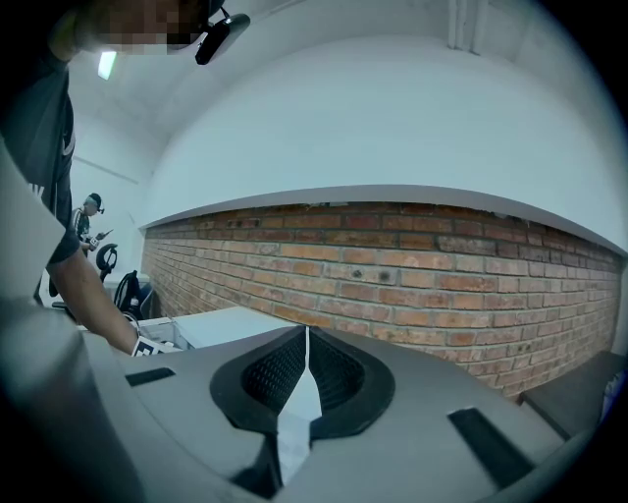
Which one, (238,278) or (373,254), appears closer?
(373,254)

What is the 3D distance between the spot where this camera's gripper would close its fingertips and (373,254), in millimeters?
416

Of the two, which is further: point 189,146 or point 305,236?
point 189,146

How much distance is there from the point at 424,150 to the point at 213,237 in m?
1.040

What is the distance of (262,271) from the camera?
2.009ft

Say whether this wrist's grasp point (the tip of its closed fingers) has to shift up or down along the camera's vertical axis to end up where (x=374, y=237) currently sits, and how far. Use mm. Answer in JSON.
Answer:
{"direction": "up", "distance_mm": 100}

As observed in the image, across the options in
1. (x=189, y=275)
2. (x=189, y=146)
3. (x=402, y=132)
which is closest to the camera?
(x=402, y=132)

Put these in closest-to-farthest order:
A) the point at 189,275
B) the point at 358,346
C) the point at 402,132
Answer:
the point at 358,346
the point at 402,132
the point at 189,275

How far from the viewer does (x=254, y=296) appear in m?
0.610

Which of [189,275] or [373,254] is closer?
[373,254]

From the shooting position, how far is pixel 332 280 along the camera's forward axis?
1.648 feet

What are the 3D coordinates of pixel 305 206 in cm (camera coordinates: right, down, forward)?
(-3.0, -17.9, 58.0)

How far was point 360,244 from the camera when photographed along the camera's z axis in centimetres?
48.6

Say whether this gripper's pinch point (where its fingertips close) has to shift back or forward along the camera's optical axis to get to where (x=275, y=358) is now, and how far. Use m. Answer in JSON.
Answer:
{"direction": "back", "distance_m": 0.039}

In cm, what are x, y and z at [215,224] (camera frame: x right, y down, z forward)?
(-58.8, -16.2, 79.2)

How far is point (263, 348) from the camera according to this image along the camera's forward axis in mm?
68

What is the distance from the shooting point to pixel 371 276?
45.9 centimetres

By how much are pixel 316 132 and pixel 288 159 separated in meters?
0.143

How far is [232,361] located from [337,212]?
1.738 feet

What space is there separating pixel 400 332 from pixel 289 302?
0.401 metres

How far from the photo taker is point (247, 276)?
25.17 inches

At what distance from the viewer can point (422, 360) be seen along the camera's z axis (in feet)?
0.168

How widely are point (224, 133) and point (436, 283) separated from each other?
50.44 inches

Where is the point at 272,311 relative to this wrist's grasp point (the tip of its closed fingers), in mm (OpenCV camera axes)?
(-159, 193, 461)

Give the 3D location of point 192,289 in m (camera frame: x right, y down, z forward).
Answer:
(-0.790, 0.250, 0.803)

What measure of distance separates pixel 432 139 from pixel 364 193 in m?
0.281

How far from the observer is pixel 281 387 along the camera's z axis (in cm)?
6.9
